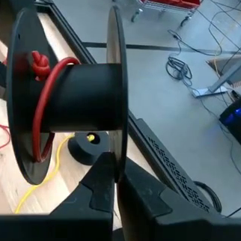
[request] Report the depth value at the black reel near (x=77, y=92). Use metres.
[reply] roughly 0.097 m
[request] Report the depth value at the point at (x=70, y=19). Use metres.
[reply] roughly 2.316 m
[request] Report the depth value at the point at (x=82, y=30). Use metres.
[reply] roughly 2.296 m
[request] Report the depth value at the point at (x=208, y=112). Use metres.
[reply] roughly 2.475 m
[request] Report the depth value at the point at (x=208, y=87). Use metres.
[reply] roughly 2.838 m
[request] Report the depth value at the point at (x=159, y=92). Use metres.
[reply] roughly 2.275 m
